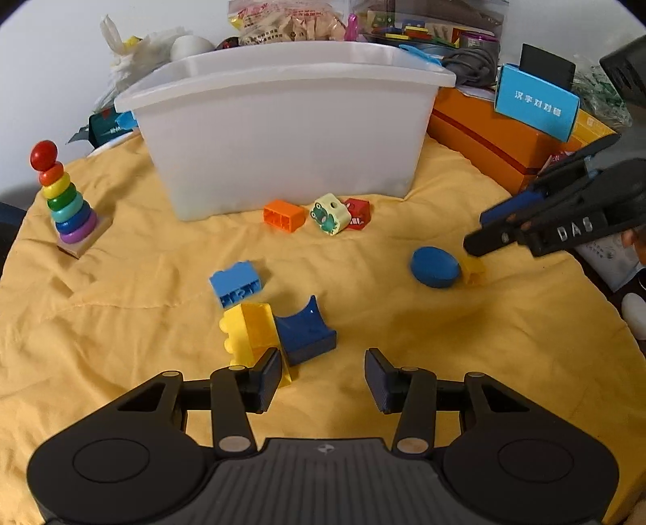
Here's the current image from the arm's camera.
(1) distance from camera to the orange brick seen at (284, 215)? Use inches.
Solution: 9 in.
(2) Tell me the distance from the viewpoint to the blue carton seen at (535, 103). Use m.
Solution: 0.22 m.
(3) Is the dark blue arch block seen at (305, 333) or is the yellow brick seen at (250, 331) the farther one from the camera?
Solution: The dark blue arch block.
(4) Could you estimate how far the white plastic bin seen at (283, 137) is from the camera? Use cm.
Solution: 21 cm.
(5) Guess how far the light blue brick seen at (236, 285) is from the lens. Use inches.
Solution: 8 in.
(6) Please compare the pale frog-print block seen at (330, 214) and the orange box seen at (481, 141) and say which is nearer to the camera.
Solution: The pale frog-print block.
